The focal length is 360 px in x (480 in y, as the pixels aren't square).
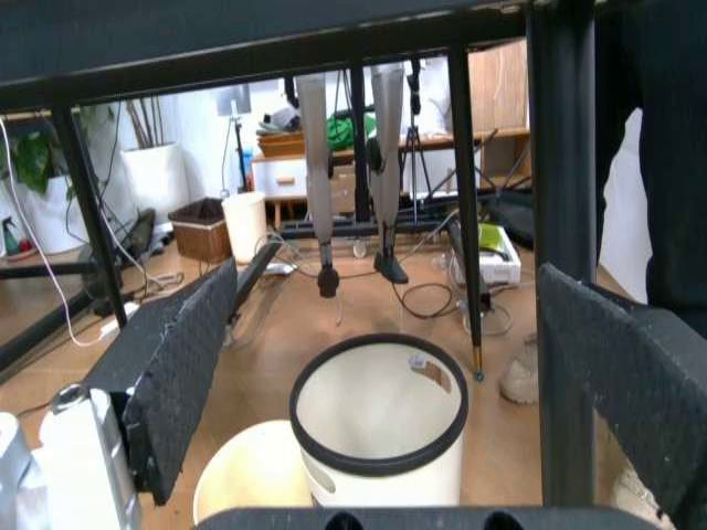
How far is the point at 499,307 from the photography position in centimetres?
152.6

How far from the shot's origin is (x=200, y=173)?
2.888 meters

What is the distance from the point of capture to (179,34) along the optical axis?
0.795ft

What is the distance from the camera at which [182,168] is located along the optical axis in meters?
2.646

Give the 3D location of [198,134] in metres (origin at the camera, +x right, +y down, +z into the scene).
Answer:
(-1.193, -0.788, 2.800)

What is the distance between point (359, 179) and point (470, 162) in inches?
42.59

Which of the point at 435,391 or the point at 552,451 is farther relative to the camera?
the point at 435,391

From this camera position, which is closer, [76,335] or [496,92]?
[76,335]

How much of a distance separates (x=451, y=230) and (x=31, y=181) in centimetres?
276.1

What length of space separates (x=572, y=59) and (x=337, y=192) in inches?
81.23

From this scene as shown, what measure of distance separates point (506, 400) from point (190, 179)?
2695 millimetres

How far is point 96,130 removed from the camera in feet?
8.972

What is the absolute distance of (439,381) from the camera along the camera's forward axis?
20.89 inches

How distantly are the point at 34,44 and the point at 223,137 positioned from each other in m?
2.695

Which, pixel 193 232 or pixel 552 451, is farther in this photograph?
pixel 193 232

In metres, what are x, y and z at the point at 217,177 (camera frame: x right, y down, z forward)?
(-1.070, -0.547, 2.869)

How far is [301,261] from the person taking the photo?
213.0 centimetres

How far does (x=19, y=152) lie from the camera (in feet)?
7.702

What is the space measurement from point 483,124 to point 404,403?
6.189ft

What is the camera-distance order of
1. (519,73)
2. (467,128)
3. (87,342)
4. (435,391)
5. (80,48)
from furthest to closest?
1. (519,73)
2. (87,342)
3. (467,128)
4. (435,391)
5. (80,48)

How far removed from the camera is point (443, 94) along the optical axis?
95.80 inches

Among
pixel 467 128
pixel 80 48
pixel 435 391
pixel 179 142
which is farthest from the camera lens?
pixel 179 142

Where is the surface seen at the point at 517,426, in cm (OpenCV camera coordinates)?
(47.0, 33.4, 100.2)
